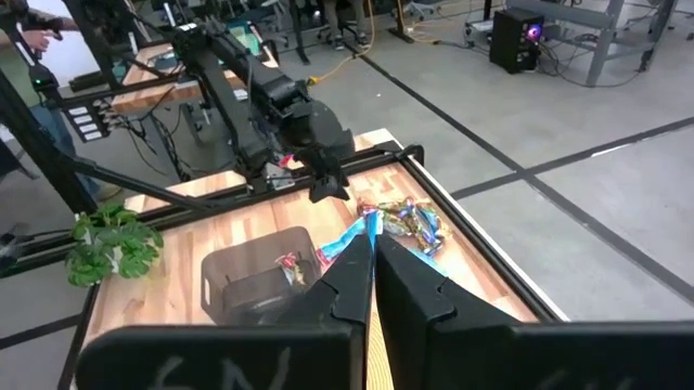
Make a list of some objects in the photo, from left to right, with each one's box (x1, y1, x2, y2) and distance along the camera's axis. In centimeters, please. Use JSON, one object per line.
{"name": "green potted plant", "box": [66, 204, 164, 287], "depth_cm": 67.1}
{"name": "wrapped candy", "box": [275, 252, 306, 286], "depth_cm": 66.3}
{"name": "black computer tower", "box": [489, 9, 544, 74], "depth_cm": 318.6}

